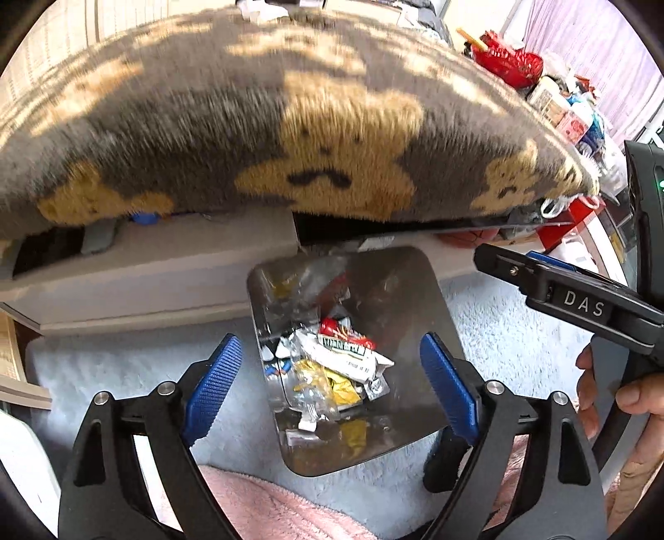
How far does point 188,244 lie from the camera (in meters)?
0.226

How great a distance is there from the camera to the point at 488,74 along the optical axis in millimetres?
332

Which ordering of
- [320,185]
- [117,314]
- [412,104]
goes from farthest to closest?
[117,314]
[320,185]
[412,104]

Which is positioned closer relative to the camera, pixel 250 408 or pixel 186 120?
pixel 186 120

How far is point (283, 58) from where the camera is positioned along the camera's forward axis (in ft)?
0.370

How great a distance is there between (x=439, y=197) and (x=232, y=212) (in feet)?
0.659

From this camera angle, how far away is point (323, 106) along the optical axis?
0.339 feet

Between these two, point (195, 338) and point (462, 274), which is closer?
point (195, 338)

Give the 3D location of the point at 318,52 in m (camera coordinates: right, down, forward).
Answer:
(-0.010, -0.145, 0.128)

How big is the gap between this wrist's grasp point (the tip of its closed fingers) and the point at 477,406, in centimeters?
8.4

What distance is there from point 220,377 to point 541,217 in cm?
67.1

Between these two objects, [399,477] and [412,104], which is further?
[399,477]

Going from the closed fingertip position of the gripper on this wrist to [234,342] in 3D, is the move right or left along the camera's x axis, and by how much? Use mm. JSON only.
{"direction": "left", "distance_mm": 43}

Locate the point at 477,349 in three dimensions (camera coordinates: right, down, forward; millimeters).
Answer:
(331, 188, 495)

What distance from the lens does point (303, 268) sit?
237 mm

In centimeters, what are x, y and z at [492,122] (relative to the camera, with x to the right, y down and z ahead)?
(12.3, -11.2, 14.5)

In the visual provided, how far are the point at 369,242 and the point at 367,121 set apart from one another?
0.191 metres

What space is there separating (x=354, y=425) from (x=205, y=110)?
0.405 m

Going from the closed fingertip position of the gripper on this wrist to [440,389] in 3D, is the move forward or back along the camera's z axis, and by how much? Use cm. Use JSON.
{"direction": "back", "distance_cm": 4.9}

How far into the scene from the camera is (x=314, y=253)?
281 millimetres

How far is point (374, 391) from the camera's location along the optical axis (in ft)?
1.180

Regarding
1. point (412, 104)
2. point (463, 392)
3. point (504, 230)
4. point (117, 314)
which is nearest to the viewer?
point (463, 392)

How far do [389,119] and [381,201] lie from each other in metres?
0.073

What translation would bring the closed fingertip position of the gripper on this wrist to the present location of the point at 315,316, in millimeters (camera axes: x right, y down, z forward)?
(-27, 43, 269)

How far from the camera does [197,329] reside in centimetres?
39.1

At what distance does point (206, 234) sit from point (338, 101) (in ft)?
0.624

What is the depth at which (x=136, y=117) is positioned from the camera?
75mm
